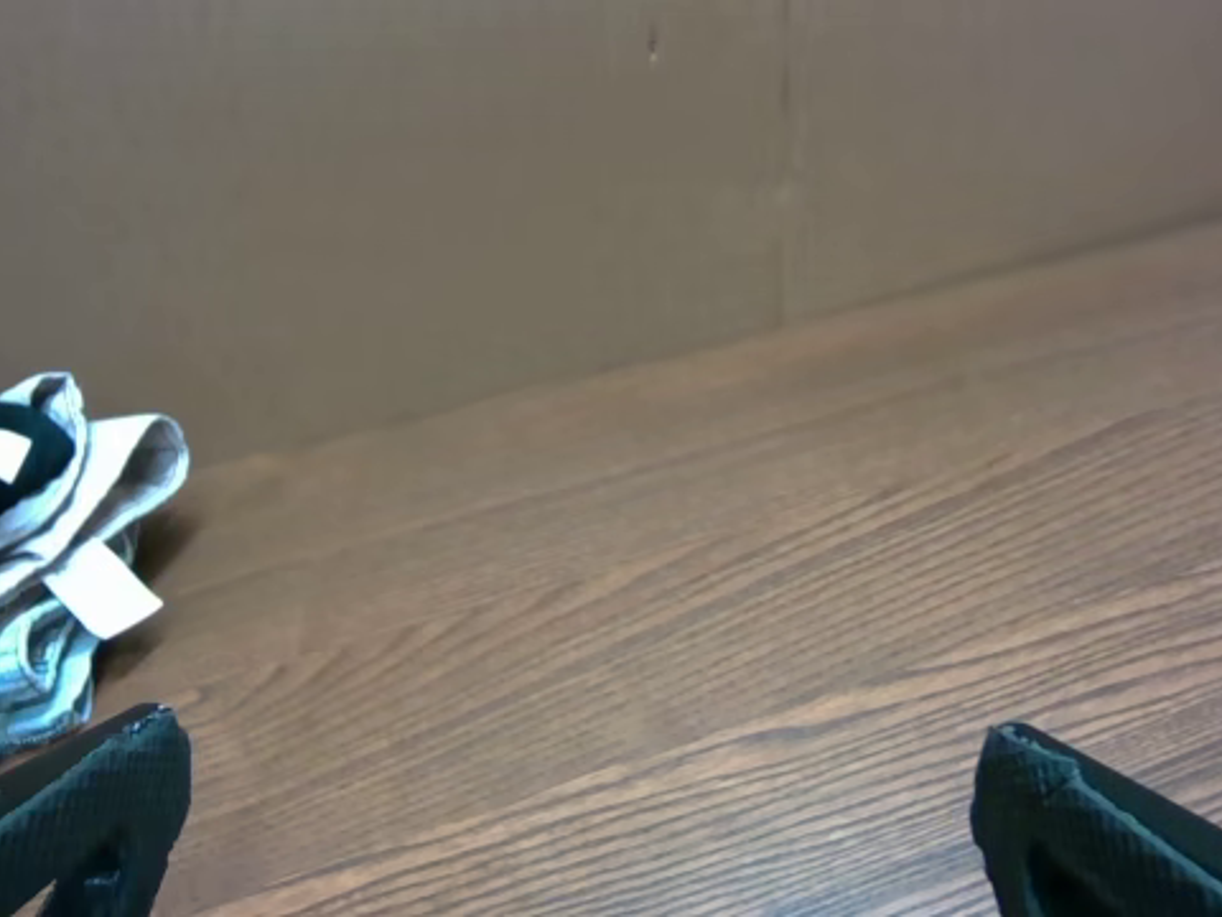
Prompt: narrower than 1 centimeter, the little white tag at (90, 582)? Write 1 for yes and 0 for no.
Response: 0

